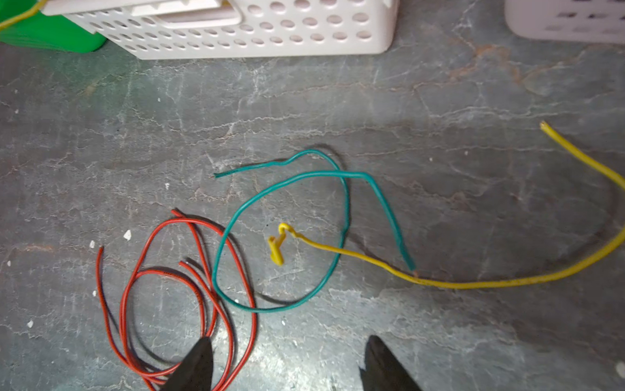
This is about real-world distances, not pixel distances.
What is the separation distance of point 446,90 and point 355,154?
6.3 cm

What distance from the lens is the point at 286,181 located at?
19.6 cm

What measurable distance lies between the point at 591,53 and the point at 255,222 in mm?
211

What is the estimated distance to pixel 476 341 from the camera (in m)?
0.154

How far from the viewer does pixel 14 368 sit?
252 millimetres

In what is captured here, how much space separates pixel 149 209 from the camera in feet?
0.753

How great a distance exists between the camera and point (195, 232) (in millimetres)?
208

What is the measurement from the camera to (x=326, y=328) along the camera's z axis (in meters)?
0.175

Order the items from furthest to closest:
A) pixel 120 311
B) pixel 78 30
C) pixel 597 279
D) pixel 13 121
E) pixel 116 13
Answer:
1. pixel 13 121
2. pixel 78 30
3. pixel 120 311
4. pixel 116 13
5. pixel 597 279

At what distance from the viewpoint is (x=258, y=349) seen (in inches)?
7.29

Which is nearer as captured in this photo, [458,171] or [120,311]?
[458,171]

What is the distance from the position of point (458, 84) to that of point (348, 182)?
0.084 m

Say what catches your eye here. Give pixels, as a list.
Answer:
- loose yellow cable [489,284]
- teal cable [321,173]

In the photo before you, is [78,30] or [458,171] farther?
[78,30]

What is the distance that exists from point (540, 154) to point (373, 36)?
0.109 meters

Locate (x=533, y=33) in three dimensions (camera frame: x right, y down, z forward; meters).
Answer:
(0.113, -0.078, 0.156)

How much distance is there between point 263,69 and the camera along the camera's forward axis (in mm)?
216

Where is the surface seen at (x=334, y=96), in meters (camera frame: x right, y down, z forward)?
(0.014, -0.065, 0.196)
